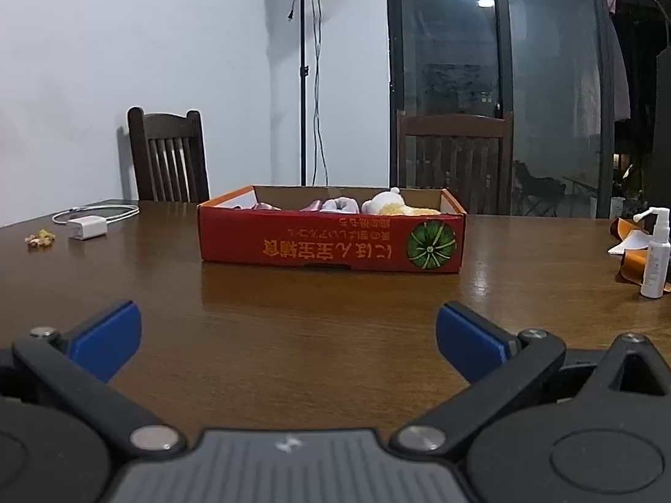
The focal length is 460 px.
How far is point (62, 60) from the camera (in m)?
0.919
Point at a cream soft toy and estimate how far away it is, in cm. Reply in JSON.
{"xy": [388, 201], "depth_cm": 64.2}
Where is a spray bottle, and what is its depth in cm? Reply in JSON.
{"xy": [657, 260], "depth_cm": 36.5}
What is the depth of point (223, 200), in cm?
64.7
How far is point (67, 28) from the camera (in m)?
0.921
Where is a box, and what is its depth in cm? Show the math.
Pixel: (236, 232)
Endpoints: (198, 221), (463, 232)
Size in the image = sqrt((463 - 198)^2 + (232 - 221)^2) = 265 px
Physical size: about 32.6 cm
Depth = focal length * physical size / size in the image = 460 * 32.6 / 265 = 56.6 cm
